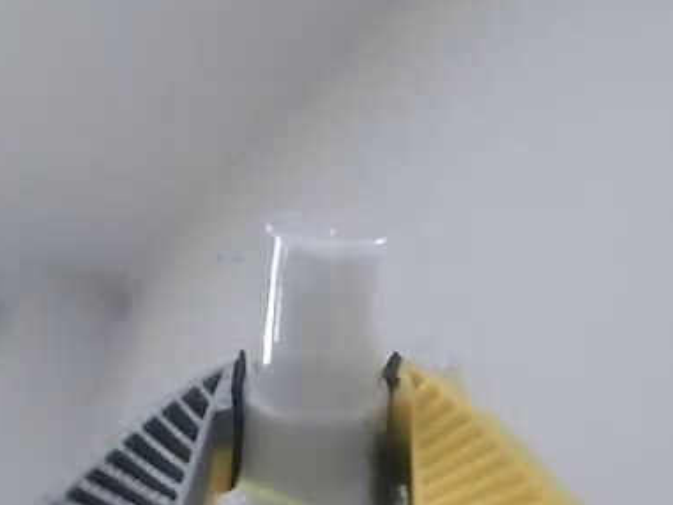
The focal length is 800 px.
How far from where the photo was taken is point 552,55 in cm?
47.4

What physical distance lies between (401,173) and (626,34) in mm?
198

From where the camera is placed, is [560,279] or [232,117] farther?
[232,117]

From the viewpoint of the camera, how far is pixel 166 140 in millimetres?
929

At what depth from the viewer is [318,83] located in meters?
0.843

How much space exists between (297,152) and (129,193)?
0.976 feet

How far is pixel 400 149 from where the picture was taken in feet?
1.970

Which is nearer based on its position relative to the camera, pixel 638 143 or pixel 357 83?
pixel 638 143

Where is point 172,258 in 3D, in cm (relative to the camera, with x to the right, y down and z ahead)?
(-21.2, 0.8, 104.0)

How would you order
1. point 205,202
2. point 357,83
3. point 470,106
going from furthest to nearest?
point 205,202
point 357,83
point 470,106

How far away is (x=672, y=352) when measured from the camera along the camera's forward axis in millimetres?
313

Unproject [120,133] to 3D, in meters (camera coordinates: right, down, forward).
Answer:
(-0.248, -0.137, 0.926)

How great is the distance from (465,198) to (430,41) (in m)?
0.204

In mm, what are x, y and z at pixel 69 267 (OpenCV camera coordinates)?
(-374, 21, 1134)

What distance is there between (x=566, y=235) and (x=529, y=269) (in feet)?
0.086

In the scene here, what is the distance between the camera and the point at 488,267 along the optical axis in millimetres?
439

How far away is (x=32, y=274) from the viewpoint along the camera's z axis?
1.115 meters

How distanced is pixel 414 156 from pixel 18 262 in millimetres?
753

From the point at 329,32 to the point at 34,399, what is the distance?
60.6 cm

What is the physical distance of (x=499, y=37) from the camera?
21.34 inches

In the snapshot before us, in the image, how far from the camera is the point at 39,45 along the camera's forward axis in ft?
2.753

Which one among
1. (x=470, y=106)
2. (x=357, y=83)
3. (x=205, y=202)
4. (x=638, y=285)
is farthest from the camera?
(x=205, y=202)

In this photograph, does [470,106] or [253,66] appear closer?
[470,106]
